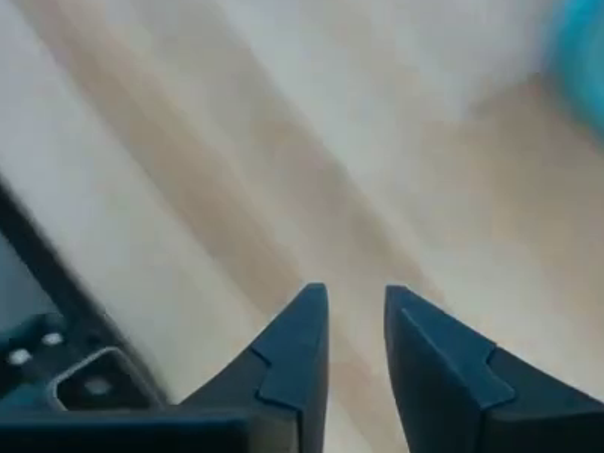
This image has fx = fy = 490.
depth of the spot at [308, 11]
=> Approx. 0.201 metres.
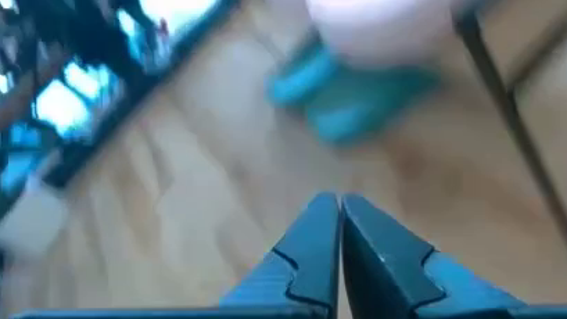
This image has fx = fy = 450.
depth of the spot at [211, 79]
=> Approx. 0.629 metres.
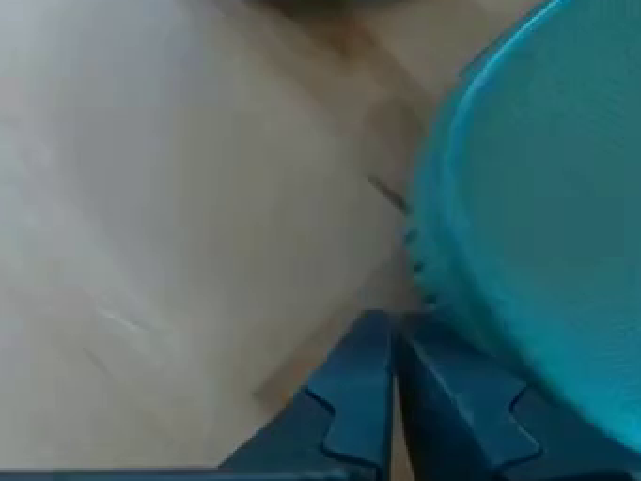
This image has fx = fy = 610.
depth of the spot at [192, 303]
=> Approx. 0.103 metres.
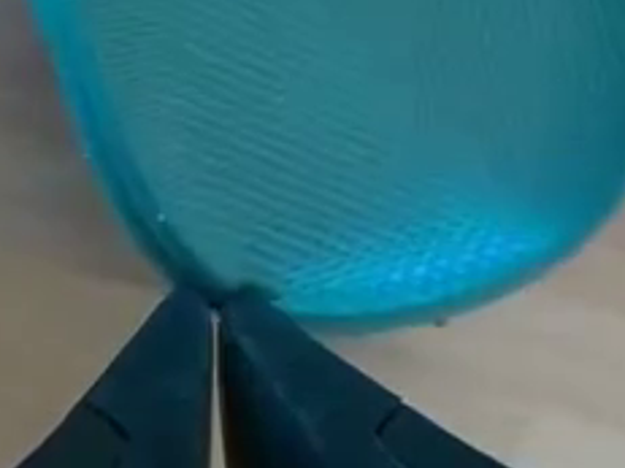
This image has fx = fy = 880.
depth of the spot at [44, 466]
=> Approx. 0.062 metres.
